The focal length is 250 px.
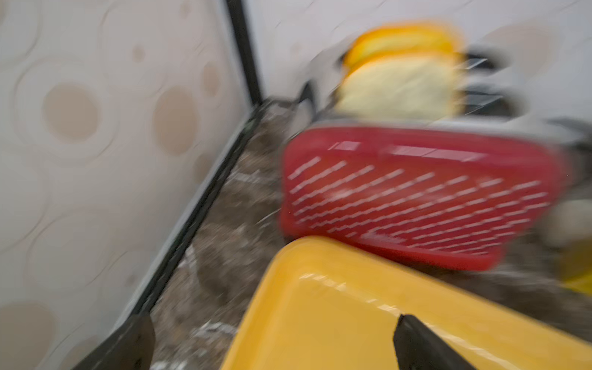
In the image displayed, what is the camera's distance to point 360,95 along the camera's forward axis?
24.0 centimetres

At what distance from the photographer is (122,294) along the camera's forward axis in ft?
1.185

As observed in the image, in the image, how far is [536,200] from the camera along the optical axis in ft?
0.742

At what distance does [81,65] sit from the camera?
25.0cm

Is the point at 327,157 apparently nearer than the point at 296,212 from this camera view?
Yes

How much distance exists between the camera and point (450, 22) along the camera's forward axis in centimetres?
39.8

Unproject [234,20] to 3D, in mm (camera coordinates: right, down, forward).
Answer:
(-116, -284, 454)

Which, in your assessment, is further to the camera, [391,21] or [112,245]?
[391,21]

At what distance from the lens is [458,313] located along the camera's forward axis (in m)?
0.274

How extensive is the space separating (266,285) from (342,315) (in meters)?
0.109

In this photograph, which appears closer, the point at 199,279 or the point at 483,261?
the point at 483,261

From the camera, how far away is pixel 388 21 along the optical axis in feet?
1.373

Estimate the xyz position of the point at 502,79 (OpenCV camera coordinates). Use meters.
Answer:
(0.185, -0.089, 0.248)

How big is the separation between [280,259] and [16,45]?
12.46 inches

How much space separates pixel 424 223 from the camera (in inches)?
10.83

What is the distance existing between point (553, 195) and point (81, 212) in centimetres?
47.3

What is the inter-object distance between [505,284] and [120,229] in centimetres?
51.2

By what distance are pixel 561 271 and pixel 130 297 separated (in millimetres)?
594

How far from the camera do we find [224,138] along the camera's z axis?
54.0 cm

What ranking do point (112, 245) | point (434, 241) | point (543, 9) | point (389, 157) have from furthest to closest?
point (543, 9) > point (112, 245) > point (434, 241) > point (389, 157)

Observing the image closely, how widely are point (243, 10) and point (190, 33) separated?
124 mm

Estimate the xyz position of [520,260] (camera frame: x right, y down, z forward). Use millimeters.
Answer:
(281, 90, 344)

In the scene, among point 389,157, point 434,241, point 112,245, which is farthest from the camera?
point 112,245
